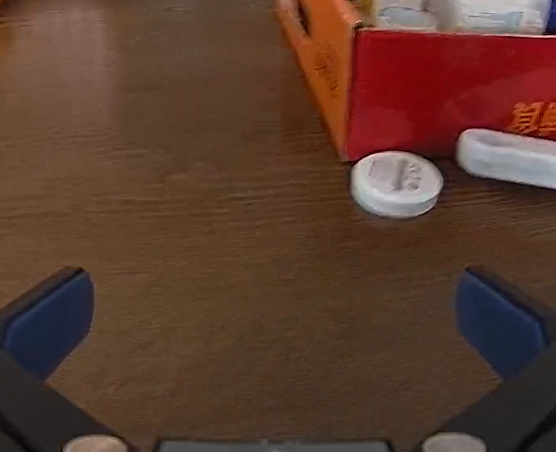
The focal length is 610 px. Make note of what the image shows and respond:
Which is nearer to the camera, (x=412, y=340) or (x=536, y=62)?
(x=412, y=340)

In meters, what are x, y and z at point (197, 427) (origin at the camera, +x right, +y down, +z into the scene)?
(-0.024, 0.063, 0.181)

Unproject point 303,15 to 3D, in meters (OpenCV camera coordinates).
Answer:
(0.016, -0.126, 0.352)

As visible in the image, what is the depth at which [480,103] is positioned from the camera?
28.2 centimetres

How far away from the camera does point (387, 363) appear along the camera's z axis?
0.20 m

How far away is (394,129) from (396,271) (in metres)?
0.08

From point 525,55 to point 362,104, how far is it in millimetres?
84

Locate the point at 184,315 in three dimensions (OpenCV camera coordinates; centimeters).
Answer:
(-3.3, 3.3, 21.8)

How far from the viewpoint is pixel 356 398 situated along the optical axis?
193 mm

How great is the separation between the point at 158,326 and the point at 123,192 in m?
0.08

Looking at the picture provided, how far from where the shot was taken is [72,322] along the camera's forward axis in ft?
0.41

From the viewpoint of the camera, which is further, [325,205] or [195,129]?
[195,129]

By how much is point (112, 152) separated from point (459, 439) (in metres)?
0.26

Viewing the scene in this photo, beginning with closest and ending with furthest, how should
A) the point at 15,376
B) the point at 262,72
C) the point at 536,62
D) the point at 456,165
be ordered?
the point at 15,376
the point at 536,62
the point at 456,165
the point at 262,72

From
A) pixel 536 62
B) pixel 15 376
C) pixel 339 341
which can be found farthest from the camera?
pixel 536 62

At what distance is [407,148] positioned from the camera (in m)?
0.29

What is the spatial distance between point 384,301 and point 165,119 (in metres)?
0.16

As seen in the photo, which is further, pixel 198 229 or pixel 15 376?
pixel 198 229

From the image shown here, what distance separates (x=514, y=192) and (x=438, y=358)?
114 millimetres

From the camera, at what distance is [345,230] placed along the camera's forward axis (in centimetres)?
25.9

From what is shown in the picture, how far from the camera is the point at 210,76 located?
14.29 inches

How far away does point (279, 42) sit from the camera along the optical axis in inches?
16.06

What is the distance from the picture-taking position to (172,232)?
252 millimetres
